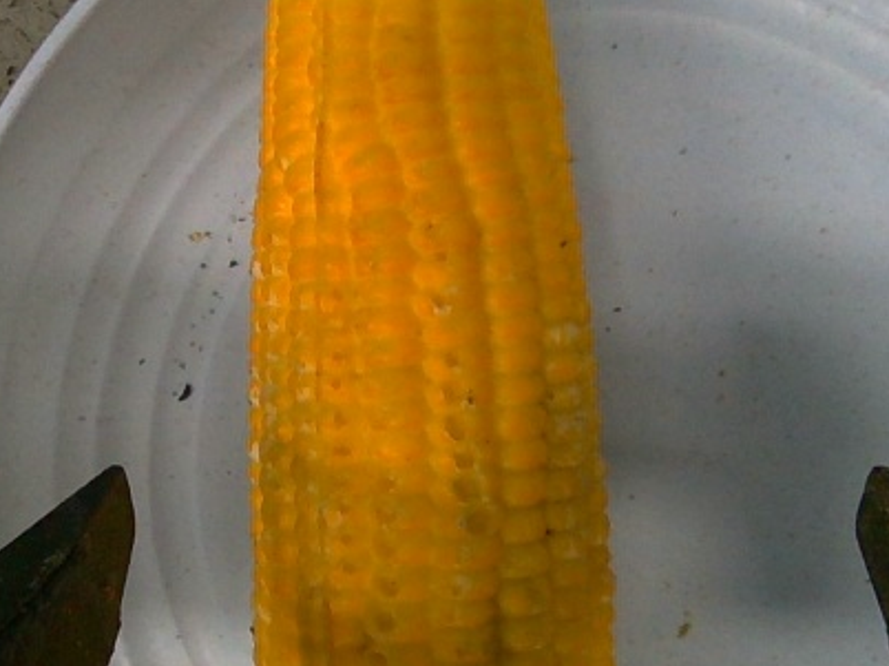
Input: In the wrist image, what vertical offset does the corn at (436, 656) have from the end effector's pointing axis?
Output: 1.8 cm down
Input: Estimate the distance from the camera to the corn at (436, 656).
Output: 10.2 cm
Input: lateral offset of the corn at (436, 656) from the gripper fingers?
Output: 0.4 cm left
